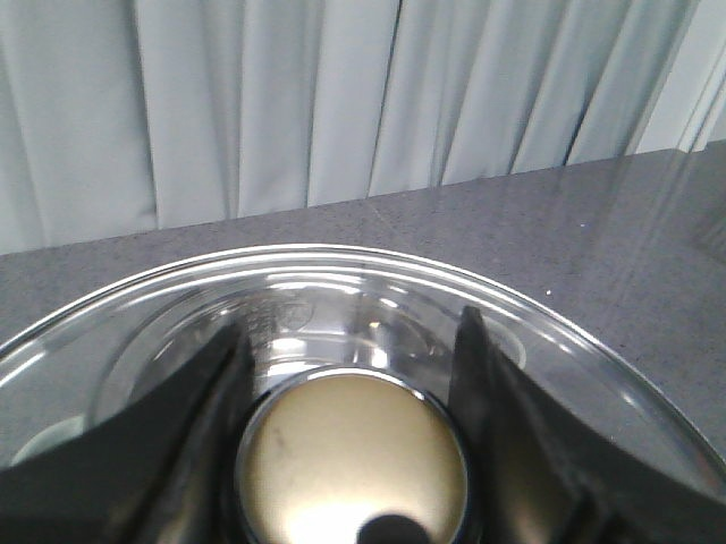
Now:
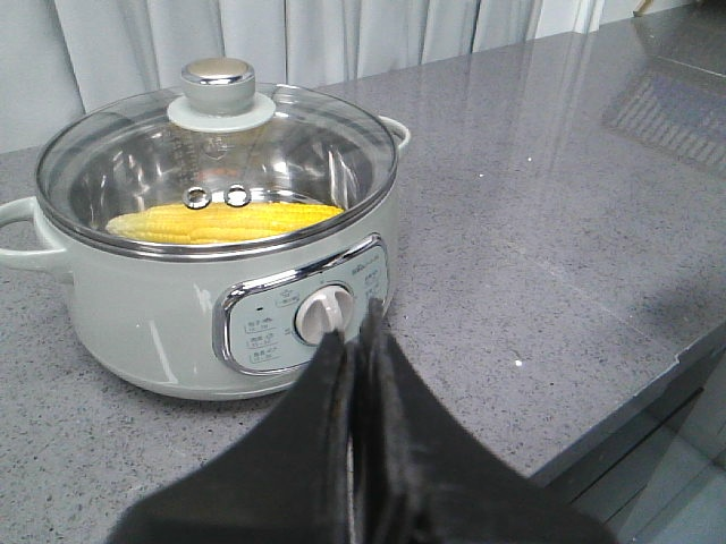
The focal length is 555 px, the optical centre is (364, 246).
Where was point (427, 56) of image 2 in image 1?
[519, 163]
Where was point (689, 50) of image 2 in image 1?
out of view
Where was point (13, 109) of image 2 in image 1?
[84, 205]
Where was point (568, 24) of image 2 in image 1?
[673, 139]
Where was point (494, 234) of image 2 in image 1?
hidden
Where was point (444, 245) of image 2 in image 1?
hidden
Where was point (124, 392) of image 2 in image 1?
out of view
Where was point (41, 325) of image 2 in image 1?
hidden
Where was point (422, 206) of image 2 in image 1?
hidden
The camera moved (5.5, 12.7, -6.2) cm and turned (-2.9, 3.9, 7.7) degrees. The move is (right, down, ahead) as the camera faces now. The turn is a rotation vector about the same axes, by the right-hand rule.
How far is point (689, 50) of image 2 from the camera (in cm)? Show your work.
Same point in image 1: out of view, so can't triangulate
Estimated depth: about 106.3 cm
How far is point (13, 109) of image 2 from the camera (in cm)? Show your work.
Same point in image 1: (84, 205)
Lens distortion: small
Without the rotation = (84, 205) rotated by (2.9, -3.9, -7.7) degrees = (29, 217)
Disparity in y = 217 - 109 = 108 px
Pixels from centre = 217 - 246 = -29 px
Depth = (focal length * move down - pixels from centre * move ahead) / disparity = (555 * 12.7 - (-29) * (-6.2)) / 108 = (7048.5 - 179.8) / 108 = 6868.7 / 108 = 63.6 cm
